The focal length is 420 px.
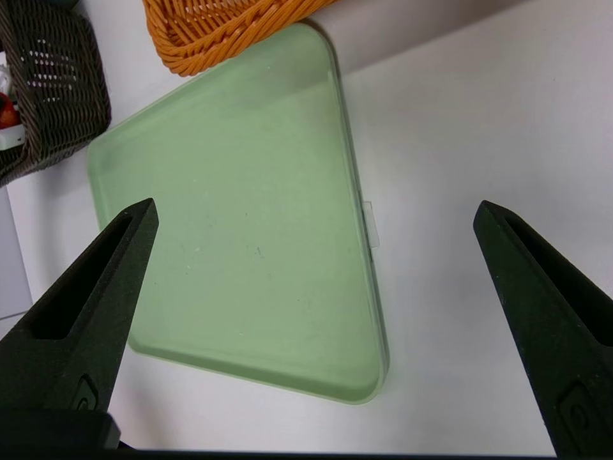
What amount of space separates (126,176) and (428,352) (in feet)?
1.23

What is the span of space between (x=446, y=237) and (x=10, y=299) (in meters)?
0.85

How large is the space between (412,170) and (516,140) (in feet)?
0.19

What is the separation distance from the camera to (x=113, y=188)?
0.49m

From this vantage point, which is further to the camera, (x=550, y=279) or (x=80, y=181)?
(x=80, y=181)

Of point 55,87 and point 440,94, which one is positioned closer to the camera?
point 440,94

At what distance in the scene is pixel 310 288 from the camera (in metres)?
0.32

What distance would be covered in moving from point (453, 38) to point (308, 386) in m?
0.26

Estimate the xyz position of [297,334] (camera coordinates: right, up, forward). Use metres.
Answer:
(-0.007, -0.084, 0.333)

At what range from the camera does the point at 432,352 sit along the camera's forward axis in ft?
0.86

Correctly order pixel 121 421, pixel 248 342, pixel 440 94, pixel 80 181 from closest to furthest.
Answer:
1. pixel 440 94
2. pixel 248 342
3. pixel 80 181
4. pixel 121 421

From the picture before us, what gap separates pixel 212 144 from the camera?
0.36 m

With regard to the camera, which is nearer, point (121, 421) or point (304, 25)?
point (304, 25)

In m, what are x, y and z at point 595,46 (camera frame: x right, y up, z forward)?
(0.128, 0.081, 0.192)

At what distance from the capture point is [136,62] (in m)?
0.42

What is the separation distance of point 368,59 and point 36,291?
787mm

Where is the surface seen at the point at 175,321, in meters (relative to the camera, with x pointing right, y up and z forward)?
(-0.145, -0.101, 0.447)

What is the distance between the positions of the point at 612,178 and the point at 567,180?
1.7 centimetres

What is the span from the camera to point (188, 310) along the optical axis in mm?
428

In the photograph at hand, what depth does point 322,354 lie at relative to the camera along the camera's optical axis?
320 millimetres

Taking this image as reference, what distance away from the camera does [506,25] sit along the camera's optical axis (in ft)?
0.69

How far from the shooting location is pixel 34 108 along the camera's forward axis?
377 millimetres

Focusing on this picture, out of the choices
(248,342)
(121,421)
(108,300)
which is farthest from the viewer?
(121,421)
